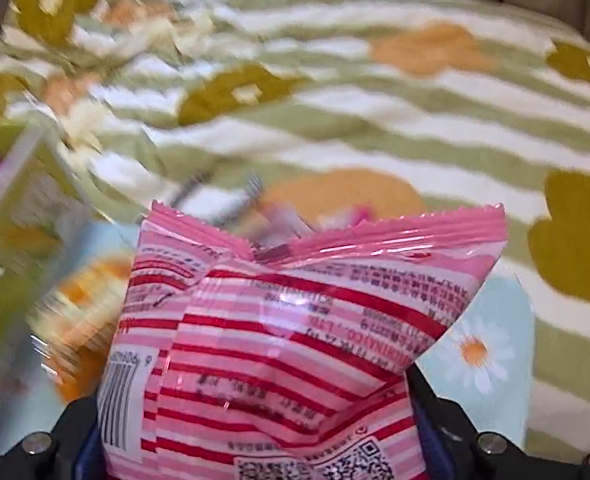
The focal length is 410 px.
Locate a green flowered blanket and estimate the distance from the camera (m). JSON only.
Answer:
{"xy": [327, 106], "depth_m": 0.675}

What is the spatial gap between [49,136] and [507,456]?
367 mm

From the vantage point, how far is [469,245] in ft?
0.294

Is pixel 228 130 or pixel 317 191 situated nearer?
pixel 317 191

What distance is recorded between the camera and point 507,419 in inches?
8.77

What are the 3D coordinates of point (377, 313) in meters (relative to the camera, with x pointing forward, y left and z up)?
(0.084, -0.017, -0.015)

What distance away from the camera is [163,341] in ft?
0.292

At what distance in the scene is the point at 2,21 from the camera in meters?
1.062

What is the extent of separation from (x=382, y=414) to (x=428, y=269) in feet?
0.110

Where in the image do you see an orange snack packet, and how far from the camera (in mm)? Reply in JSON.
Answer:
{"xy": [86, 328], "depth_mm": 244}

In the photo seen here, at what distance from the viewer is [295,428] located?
8.0 cm

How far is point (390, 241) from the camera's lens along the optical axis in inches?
3.66

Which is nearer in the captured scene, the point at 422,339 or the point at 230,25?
the point at 422,339

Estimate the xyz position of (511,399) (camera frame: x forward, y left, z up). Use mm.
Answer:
(230, -145, -103)

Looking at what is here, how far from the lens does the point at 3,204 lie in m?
0.253

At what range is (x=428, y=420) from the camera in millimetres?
85

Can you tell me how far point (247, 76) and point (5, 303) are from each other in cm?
67.2

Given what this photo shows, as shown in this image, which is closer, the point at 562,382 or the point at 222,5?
the point at 562,382

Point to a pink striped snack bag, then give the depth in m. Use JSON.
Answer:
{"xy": [280, 375], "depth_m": 0.080}

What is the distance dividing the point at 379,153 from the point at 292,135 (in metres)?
0.142
